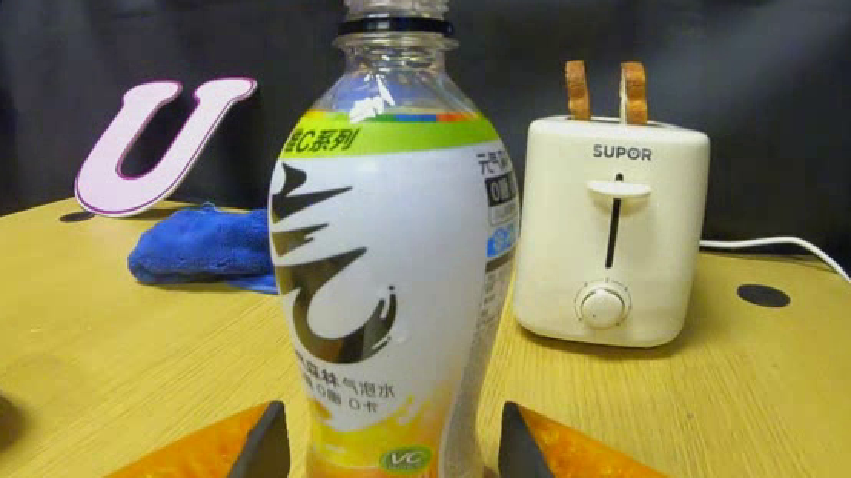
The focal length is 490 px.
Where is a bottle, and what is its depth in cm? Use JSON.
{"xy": [394, 200], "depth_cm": 10.0}
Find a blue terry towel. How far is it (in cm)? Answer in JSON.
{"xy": [203, 243], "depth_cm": 40.1}
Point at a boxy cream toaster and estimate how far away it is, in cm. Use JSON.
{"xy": [613, 177], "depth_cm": 29.2}
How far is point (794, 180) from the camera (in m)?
0.442
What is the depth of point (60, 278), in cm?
43.4
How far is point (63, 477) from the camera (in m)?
0.163
